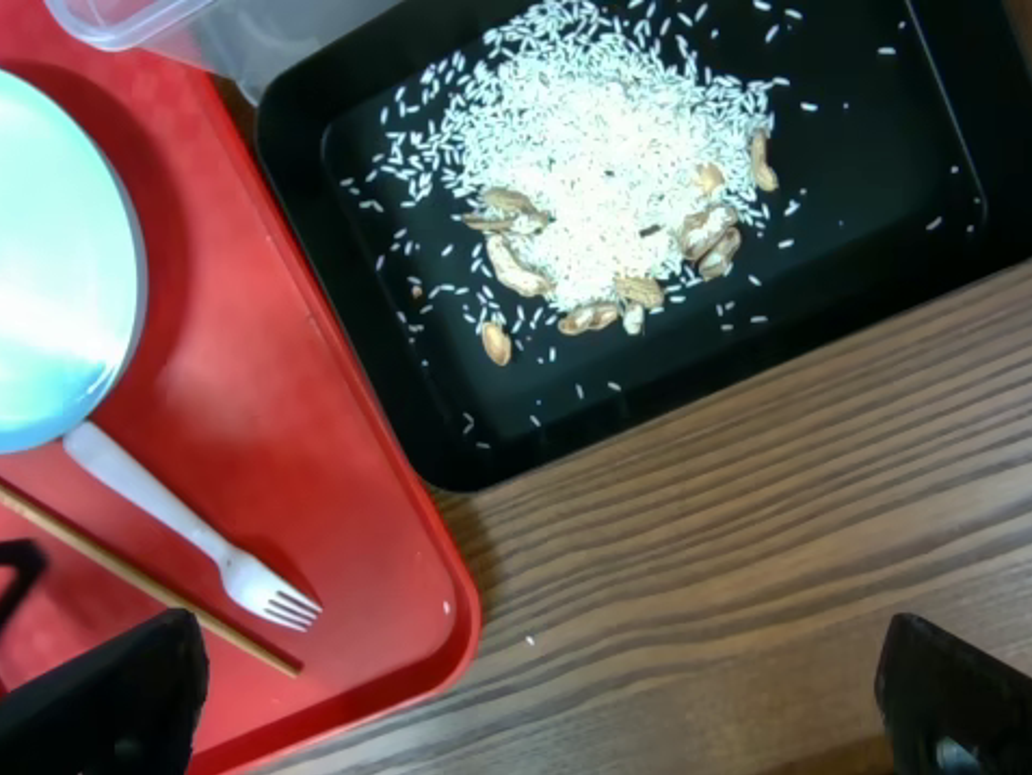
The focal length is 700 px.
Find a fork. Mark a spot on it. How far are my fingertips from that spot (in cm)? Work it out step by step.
Where the fingertips would meet: pixel (538, 645), depth: about 9.5 cm
Fork: pixel (271, 598), depth: about 35.1 cm
Ahead = object depth - fingertip depth = 35.1 - 9.5 = 25.6 cm
Right of the fingertips: about -13.5 cm
Down from the fingertips: about 7.1 cm
Distance = sqrt(ahead^2 + right^2 + down^2) = sqrt(25.6^2 + (-13.5)^2 + 7.1^2) = 29.8 cm
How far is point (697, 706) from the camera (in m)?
0.33
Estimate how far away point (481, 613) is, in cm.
32.7
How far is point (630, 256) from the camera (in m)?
0.30
